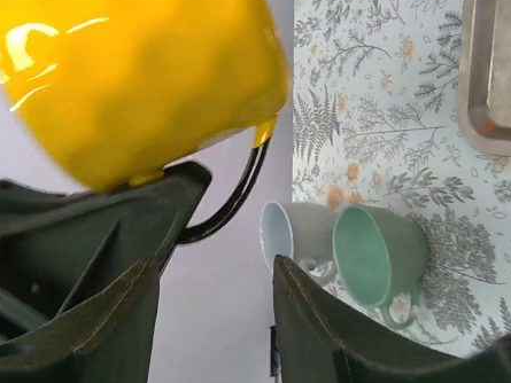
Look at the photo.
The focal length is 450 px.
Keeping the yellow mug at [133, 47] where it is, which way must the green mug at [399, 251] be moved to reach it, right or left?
Left
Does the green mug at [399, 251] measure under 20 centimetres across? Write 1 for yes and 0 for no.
1
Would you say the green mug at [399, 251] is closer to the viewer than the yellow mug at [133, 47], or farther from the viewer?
Farther
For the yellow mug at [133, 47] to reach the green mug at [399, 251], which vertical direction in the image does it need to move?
Down
